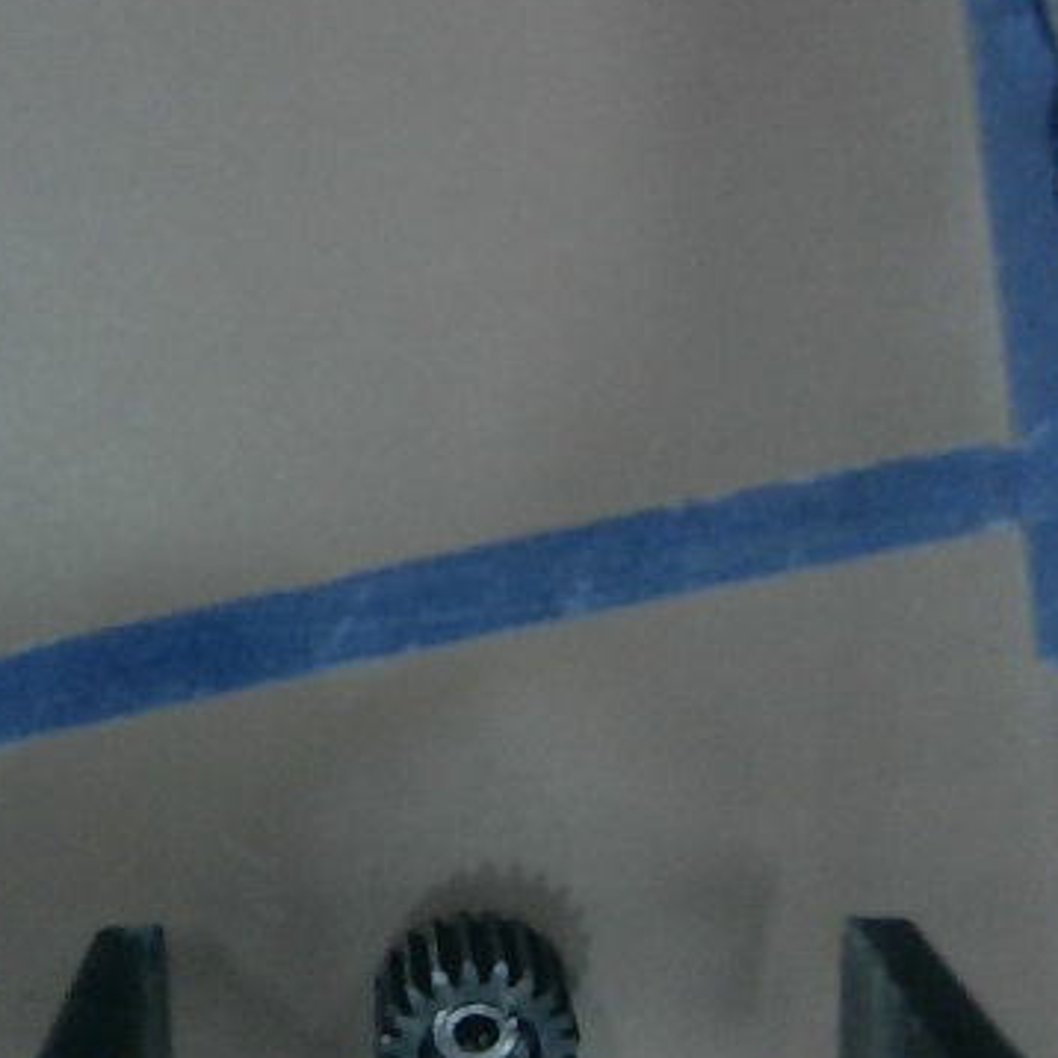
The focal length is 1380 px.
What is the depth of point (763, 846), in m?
0.166
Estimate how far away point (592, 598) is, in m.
0.155
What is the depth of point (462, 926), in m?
0.165
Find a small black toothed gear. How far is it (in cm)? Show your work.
Location: (480, 1038)
Edges: (376, 1025), (574, 1025)
Size in pixels = 574 - 376 = 198 px
Physical size ≈ 2.4 cm
Depth = focal length × physical size / size in pixels = 1380 × 2.4 / 198 = 16.7 cm
